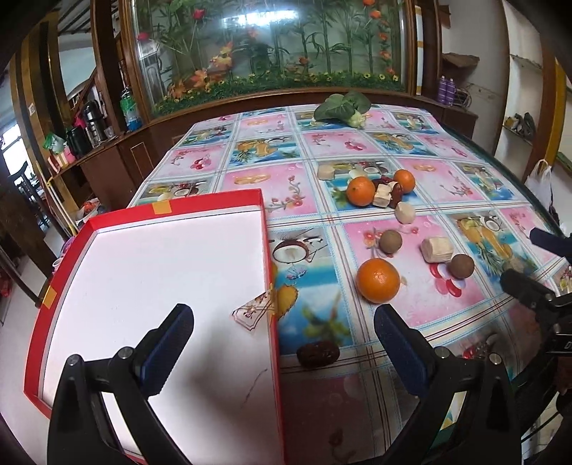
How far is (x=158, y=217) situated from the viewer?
0.242 meters

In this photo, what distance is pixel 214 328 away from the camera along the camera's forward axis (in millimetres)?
151

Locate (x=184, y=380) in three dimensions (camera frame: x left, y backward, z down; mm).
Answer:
(70, -121, 97)

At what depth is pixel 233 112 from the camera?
1.111 meters

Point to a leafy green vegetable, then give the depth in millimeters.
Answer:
(342,107), 429 millimeters

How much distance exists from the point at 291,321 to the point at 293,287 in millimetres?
31

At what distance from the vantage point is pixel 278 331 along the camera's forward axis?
15.3cm

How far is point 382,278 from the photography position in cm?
14.3

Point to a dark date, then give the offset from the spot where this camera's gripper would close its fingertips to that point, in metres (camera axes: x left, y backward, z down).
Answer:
(318, 354), offset (-0.022, 0.005, 0.036)

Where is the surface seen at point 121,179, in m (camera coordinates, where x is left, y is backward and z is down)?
(1.098, -1.146, -0.424)

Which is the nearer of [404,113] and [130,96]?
[404,113]

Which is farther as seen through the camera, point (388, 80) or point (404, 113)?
point (388, 80)

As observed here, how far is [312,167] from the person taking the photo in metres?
0.315

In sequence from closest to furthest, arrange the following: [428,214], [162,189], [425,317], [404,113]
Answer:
1. [425,317]
2. [428,214]
3. [162,189]
4. [404,113]

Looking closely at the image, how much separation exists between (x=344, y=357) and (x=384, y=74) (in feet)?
5.317

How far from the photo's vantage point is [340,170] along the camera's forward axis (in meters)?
0.305

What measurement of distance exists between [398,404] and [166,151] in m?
1.585

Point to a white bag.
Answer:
(540, 181)

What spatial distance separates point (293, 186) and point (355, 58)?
1.382 meters

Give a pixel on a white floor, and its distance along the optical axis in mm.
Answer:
[157, 265], 195 mm

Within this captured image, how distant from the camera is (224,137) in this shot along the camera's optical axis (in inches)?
18.36
